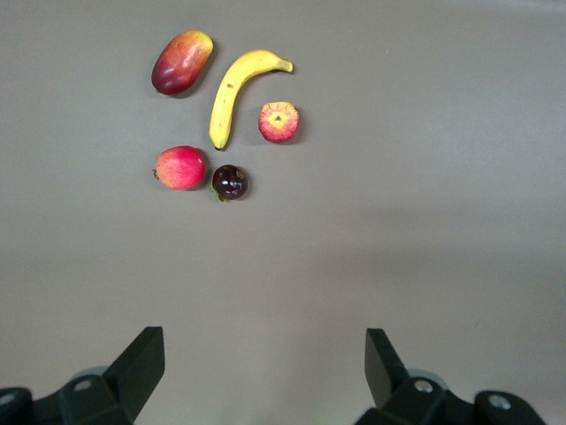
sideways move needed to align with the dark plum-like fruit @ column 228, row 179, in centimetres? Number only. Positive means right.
-8.6
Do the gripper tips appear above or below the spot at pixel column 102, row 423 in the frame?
Above
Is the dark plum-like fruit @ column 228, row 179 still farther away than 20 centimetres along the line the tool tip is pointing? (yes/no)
Yes
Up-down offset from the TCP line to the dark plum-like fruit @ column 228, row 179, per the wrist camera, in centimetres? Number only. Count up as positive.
+8.8
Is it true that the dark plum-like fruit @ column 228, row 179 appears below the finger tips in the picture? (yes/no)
No
